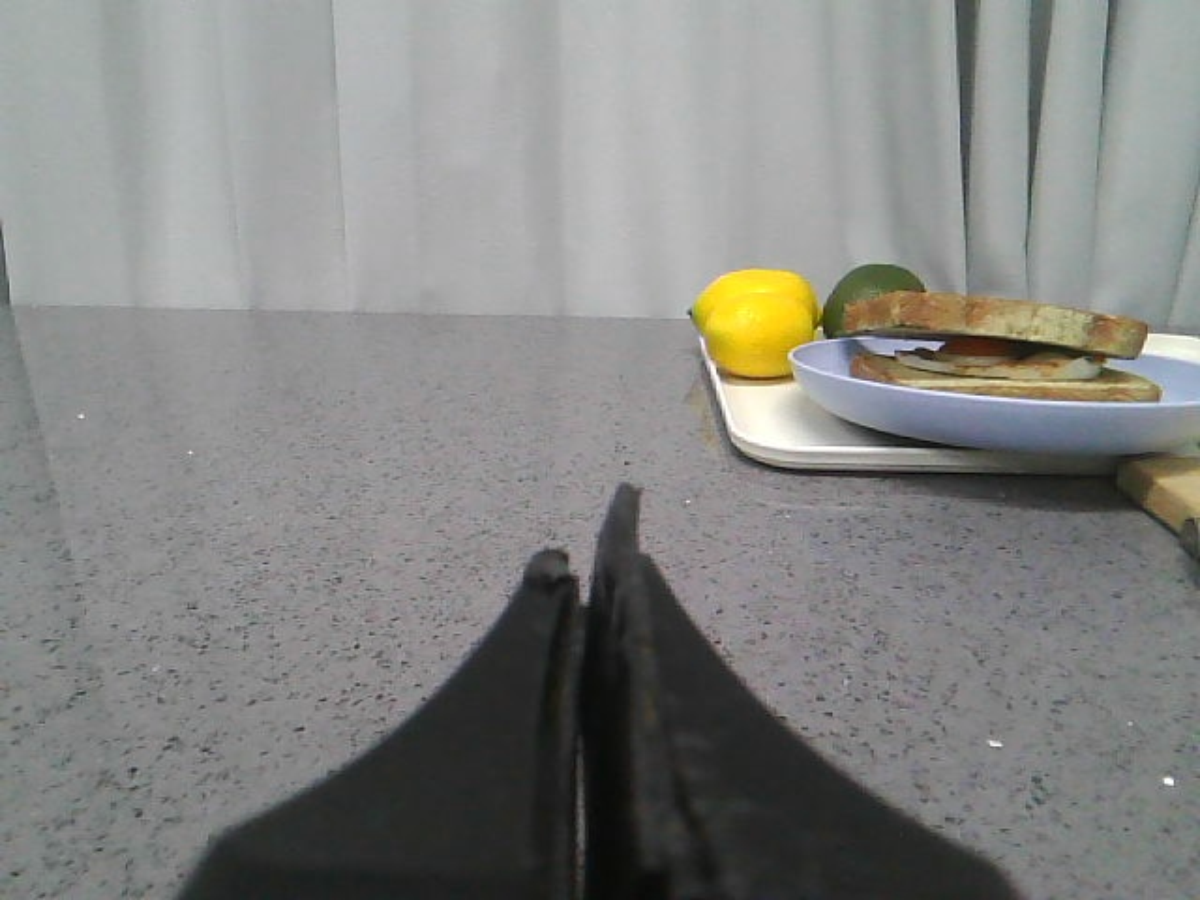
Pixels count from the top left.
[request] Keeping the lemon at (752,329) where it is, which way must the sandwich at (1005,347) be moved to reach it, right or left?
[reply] Left
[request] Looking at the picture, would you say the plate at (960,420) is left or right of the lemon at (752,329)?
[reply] Right
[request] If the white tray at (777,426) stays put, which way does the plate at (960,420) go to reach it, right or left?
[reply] Left
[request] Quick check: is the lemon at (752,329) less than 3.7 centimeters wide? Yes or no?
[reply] No
